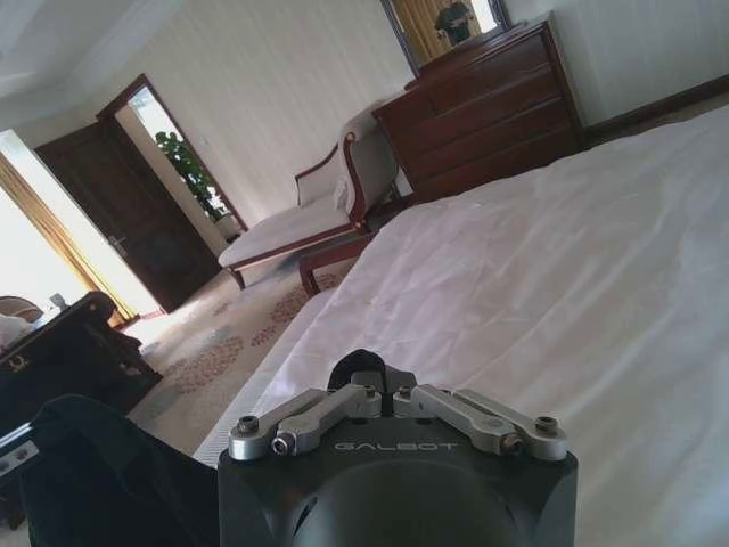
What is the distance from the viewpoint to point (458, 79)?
2683mm

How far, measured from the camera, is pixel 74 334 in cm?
293.0

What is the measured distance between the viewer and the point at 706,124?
1.098m

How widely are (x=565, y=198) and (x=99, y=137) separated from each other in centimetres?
484.5

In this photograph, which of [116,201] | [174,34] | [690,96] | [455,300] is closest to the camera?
[455,300]

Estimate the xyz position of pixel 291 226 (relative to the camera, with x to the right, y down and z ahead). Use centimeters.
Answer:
(-55.1, -41.5, 362.7)

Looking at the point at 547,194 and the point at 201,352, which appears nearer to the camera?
the point at 547,194

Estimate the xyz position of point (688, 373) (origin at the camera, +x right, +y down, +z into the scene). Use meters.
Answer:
(0.418, 0.122, 0.561)

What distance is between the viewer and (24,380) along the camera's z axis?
2.598m

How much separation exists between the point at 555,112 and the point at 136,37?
3564 mm

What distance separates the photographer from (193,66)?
3847mm

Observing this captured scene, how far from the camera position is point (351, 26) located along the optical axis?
3.181m

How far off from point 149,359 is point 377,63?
3.020 meters

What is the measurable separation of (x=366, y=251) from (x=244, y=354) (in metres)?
1.701

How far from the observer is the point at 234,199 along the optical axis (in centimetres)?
453.4

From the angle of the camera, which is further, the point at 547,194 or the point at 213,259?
the point at 213,259

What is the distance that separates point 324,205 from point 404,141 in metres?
0.917

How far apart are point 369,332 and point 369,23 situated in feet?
9.259

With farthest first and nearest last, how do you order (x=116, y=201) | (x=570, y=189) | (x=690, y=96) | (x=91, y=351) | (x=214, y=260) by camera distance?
(x=214, y=260)
(x=116, y=201)
(x=91, y=351)
(x=690, y=96)
(x=570, y=189)

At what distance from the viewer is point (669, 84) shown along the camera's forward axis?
2.693 m

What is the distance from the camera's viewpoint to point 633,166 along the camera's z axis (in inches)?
42.76

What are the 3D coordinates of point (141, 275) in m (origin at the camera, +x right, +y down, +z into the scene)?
(-2.273, -0.022, 4.656)

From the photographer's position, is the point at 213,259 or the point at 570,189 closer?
the point at 570,189
